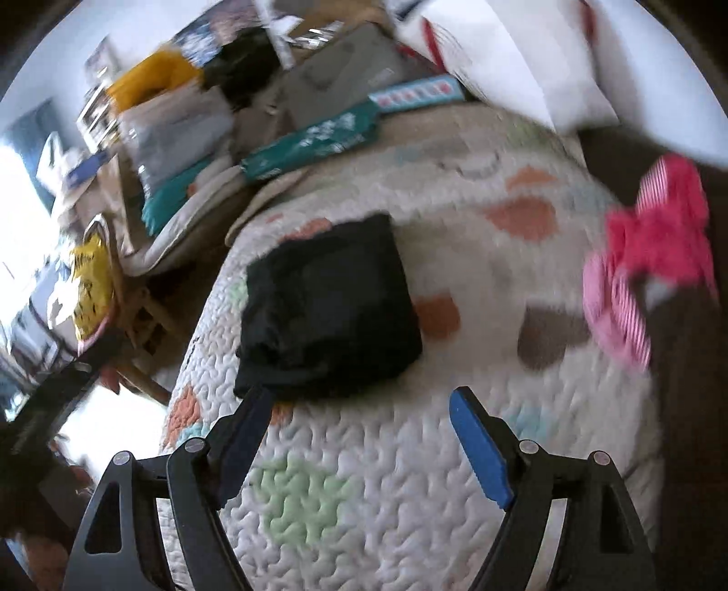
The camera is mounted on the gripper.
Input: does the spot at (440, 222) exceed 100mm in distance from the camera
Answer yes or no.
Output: Yes
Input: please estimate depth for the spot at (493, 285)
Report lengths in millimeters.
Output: In camera coordinates, the spot at (493, 285) has a depth of 258mm.
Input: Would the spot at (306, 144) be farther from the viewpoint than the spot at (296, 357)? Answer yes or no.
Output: Yes
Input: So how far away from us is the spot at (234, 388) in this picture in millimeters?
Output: The distance from the camera to the spot at (234, 388) comes out to 252mm.
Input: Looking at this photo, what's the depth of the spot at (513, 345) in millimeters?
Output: The estimated depth of the spot at (513, 345) from the camera is 215mm.
